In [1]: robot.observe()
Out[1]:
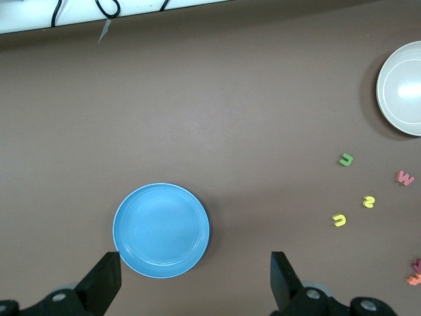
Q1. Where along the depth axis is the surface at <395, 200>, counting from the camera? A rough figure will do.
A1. about 0.55 m

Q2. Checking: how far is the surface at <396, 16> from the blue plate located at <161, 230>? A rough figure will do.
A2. about 0.68 m

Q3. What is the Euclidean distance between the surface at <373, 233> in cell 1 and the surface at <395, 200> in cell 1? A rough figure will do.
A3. about 0.09 m

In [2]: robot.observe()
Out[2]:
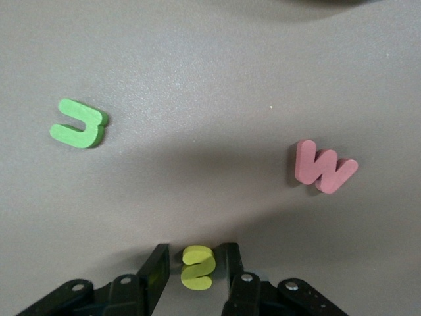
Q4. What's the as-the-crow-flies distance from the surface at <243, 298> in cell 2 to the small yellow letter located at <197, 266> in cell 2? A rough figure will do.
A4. about 0.06 m

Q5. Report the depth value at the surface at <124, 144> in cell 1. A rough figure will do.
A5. about 0.54 m

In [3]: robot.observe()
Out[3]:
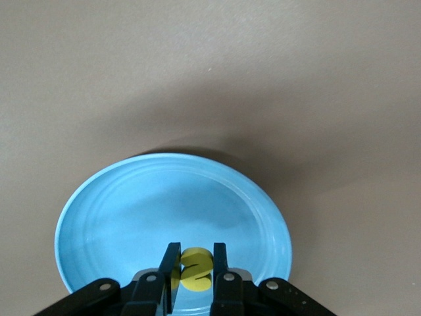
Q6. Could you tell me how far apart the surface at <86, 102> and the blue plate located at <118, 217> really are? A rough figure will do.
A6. about 0.10 m

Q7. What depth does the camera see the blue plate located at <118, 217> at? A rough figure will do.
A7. about 0.22 m

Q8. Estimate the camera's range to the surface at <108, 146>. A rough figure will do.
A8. about 0.21 m

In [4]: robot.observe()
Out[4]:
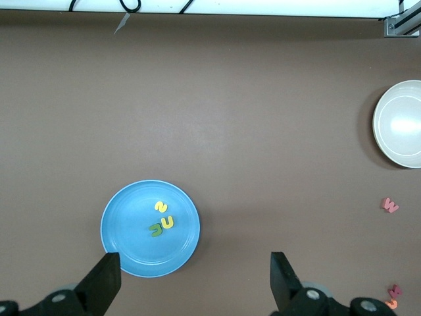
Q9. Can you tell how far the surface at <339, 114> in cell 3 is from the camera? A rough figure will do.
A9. about 0.20 m

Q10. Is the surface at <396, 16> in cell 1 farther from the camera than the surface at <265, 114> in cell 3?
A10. yes

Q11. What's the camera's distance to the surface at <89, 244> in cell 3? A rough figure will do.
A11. about 0.23 m

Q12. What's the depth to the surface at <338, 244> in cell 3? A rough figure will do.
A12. about 0.24 m

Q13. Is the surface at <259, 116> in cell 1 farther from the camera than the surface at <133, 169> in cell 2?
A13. yes

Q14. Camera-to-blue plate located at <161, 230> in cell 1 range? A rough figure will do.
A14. about 0.54 m

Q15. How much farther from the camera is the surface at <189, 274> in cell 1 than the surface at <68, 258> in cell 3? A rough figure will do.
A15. 0.33 m

